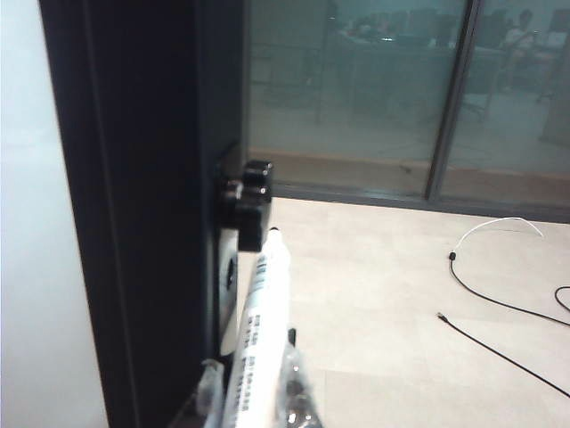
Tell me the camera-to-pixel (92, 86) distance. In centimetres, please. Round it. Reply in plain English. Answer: 7 cm.
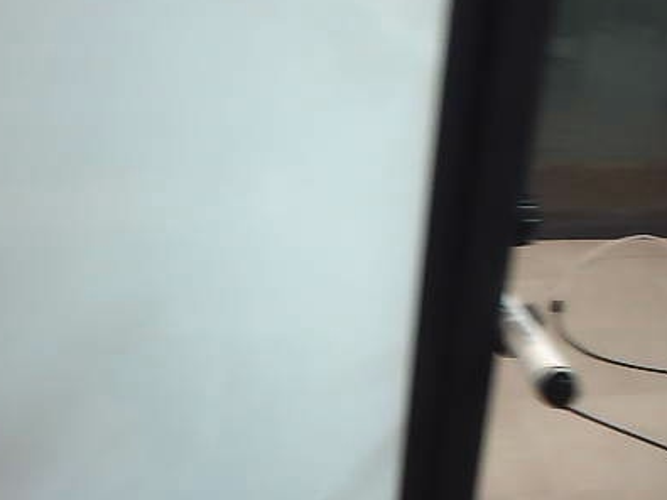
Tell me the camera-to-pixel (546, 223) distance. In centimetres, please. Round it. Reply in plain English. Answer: 255 cm.
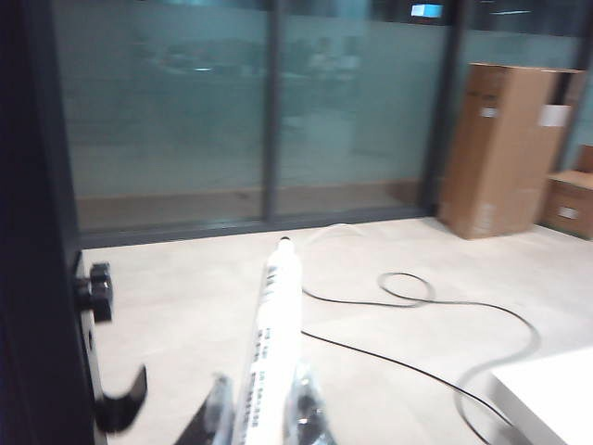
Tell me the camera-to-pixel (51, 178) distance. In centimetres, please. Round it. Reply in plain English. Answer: 12 cm.
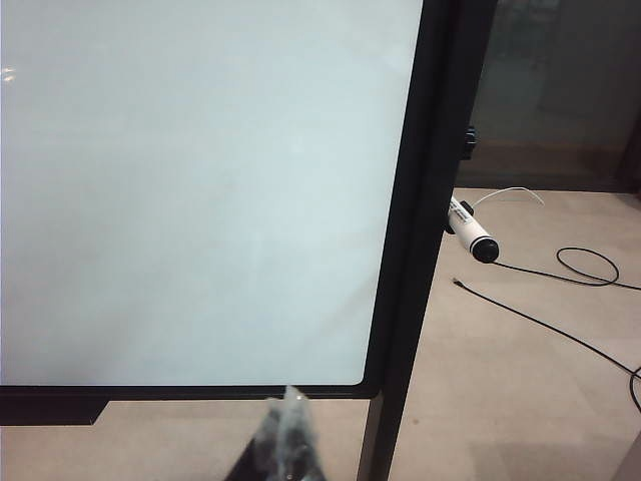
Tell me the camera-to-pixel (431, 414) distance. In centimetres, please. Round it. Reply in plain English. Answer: 119 cm.
